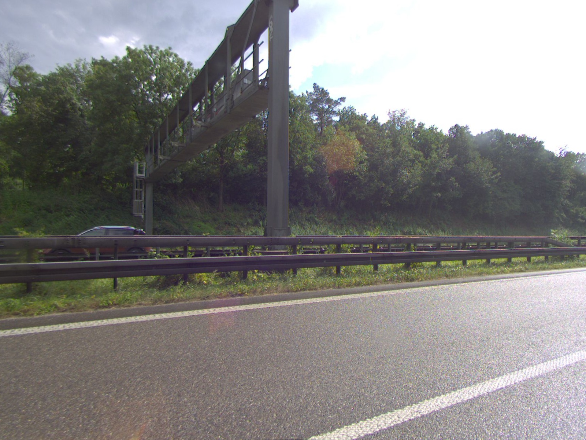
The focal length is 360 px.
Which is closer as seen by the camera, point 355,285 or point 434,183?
point 355,285

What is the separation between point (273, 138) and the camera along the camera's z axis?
964cm

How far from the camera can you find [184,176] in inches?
1468

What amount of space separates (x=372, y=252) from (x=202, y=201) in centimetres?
3075

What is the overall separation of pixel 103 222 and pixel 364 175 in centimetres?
3002

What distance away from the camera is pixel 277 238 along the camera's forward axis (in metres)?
8.48

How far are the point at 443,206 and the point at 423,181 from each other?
7.06m

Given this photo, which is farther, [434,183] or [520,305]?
[434,183]

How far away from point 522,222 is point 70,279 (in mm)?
71449

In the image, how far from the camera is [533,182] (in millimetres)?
62048

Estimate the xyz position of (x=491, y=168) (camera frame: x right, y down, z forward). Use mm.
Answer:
(35929, -9000, 64856)

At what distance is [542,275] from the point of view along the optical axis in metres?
10.4

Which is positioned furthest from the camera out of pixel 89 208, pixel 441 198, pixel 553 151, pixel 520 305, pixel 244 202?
pixel 553 151

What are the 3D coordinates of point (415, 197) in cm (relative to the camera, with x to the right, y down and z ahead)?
(1806, -321, 5276)

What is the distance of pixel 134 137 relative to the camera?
30470 millimetres

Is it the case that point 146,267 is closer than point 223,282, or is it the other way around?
point 146,267

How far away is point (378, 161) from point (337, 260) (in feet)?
135

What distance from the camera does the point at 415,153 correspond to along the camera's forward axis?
56.5 meters

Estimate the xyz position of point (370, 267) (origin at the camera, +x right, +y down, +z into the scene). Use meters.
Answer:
(2.22, 1.31, 10.32)

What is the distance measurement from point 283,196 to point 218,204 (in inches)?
1123

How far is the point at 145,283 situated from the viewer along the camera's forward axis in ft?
24.1

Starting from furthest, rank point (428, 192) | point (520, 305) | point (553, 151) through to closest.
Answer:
1. point (553, 151)
2. point (428, 192)
3. point (520, 305)

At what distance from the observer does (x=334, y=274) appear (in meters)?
9.03
